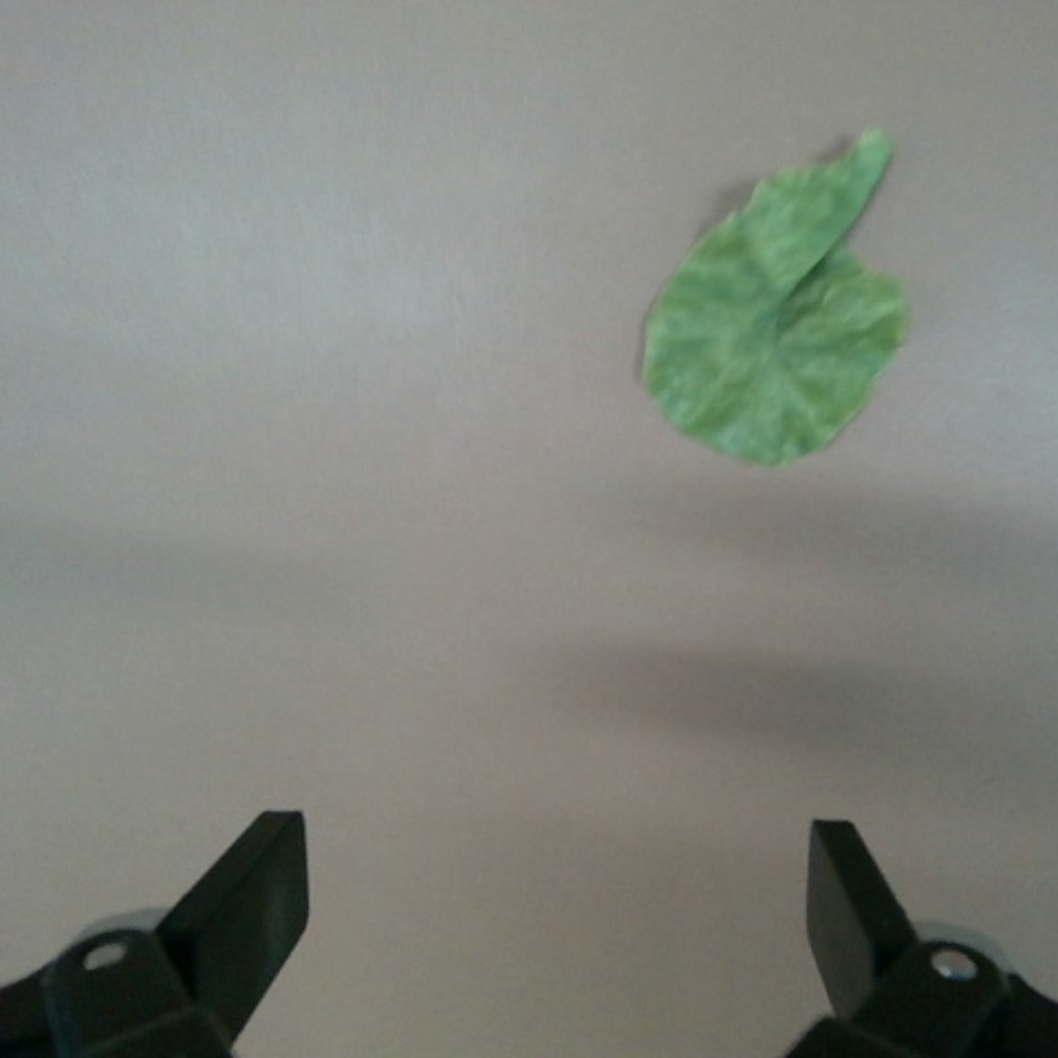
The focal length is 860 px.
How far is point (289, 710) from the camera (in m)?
0.417
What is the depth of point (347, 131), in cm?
36.6
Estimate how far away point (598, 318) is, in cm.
38.4
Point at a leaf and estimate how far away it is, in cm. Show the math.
Pixel: (770, 331)
Edge pixels: (720, 225), (878, 372)
Size in pixels = sqrt((878 - 720)^2 + (372 - 225)^2) = 216 px
Real size ≈ 9.7 cm
Distance = focal length * real size / size in pixels = 860 * 9.7 / 216 = 38.6 cm
